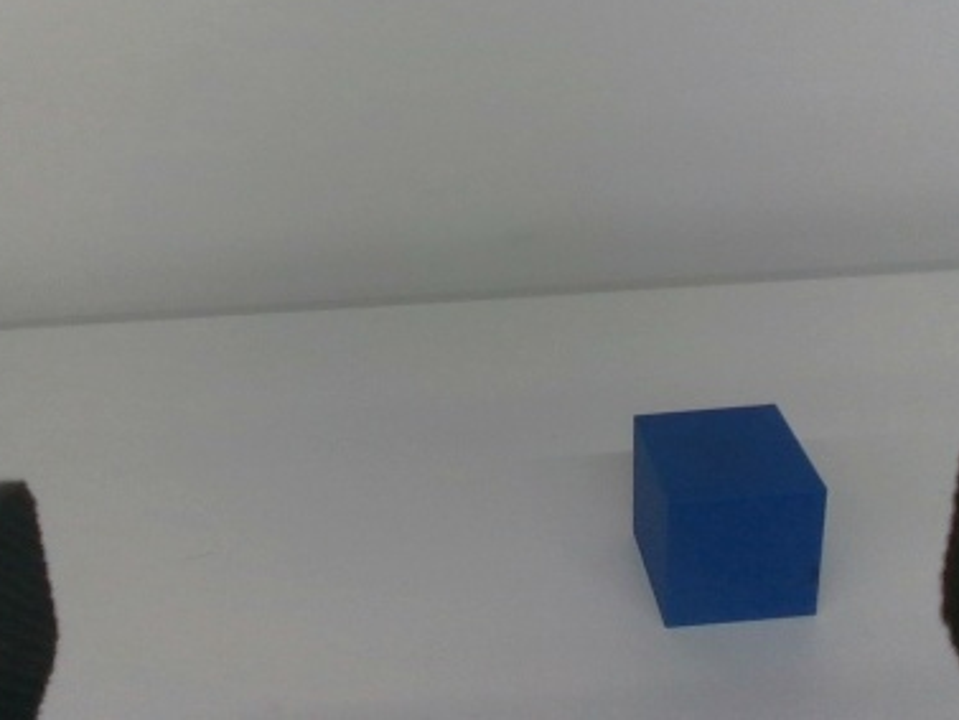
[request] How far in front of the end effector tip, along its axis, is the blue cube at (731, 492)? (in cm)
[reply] 20.3
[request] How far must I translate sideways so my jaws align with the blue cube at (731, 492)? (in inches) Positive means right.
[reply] +3.2
